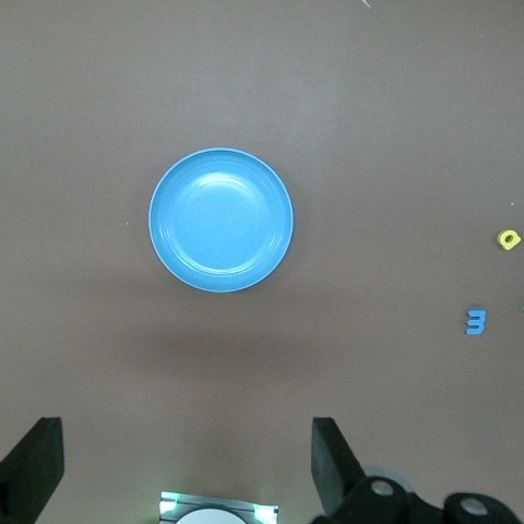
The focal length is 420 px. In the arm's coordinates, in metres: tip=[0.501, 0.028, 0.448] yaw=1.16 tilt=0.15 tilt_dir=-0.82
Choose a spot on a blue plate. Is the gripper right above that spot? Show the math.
Blue plate: at (221, 219)
Spot straight below the gripper: (227, 238)
Error right in the image ≈ -0.009 m
Error up in the image ≈ 0.026 m
Image right, in the arm's axes = (cos(yaw), sin(yaw)) = (cos(1.16), sin(1.16)) = (0.399, 0.917)
Image up, in the arm's axes = (-sin(yaw), cos(yaw)) = (-0.917, 0.399)
Move = error right × image right + error up × image up = -0.009 × (0.399, 0.917) + 0.026 × (-0.917, 0.399) = (-0.027, 0.002) m
Target = tip + move = (0.501, 0.028) + (-0.027, 0.002) = (0.474, 0.030) m
Length of the move = √((-0.027)² + 0.002²) = 0.027 m
Lined up (within 0.02 m)? 0.027 ≥ 0.02, so no
